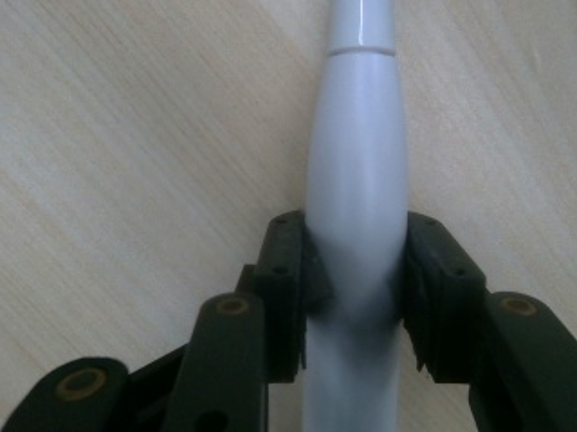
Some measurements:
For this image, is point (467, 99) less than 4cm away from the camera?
No
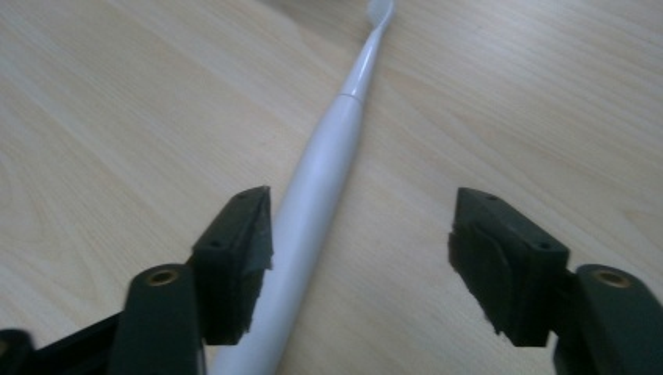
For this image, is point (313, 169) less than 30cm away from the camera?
Yes
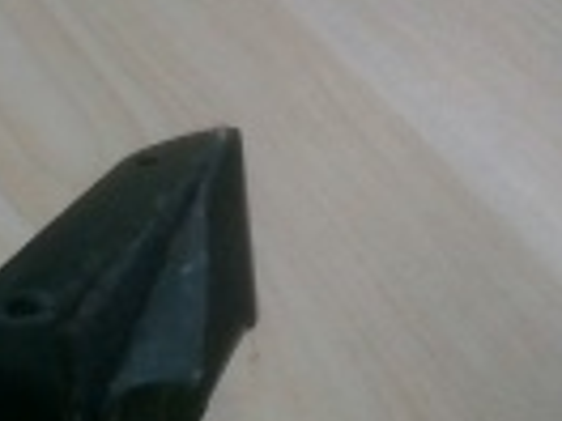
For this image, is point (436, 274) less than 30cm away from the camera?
Yes
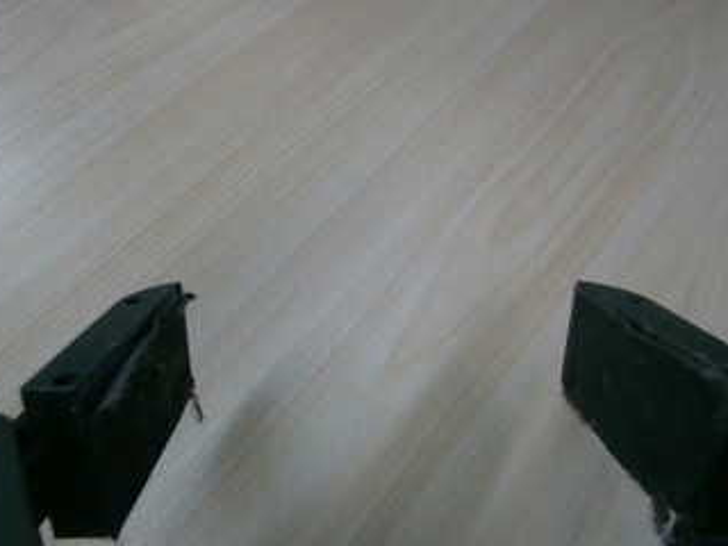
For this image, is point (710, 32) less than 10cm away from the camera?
No
